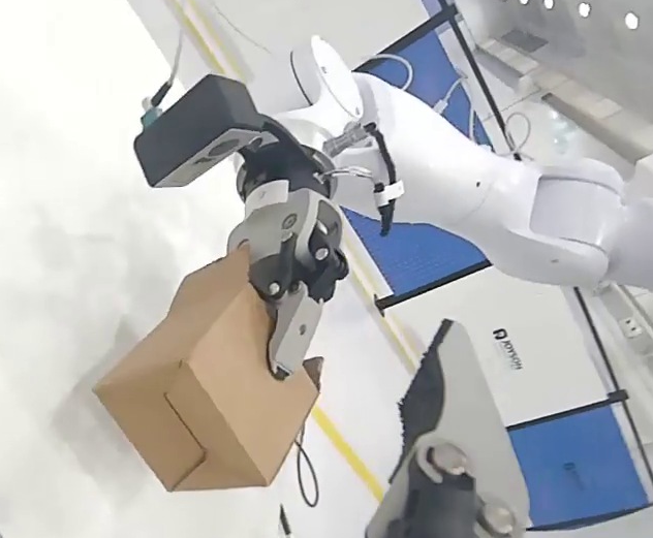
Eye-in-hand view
Query: the depth at the spot at x=251, y=254? No need to be exact.
Result: 31 cm from the camera.
Query: Depth estimate for the spot at x=98, y=49, please. No need to be exact.
Result: Its depth is about 50 cm.
Query: Which is at less depth: the spot at x=500, y=225 or the carton seen at x=222, y=411?
Result: The carton seen at x=222, y=411 is closer to the camera.
Query: what depth is the spot at x=208, y=204 at
No need to be exact.
Result: Looks like 60 cm.
Query: Camera-to-spot at x=511, y=527 range? No need to be exact.
Result: Roughly 9 cm from the viewpoint.
Query: i need the depth for the spot at x=411, y=34
No need to be exact.
Result: Depth: 289 cm.
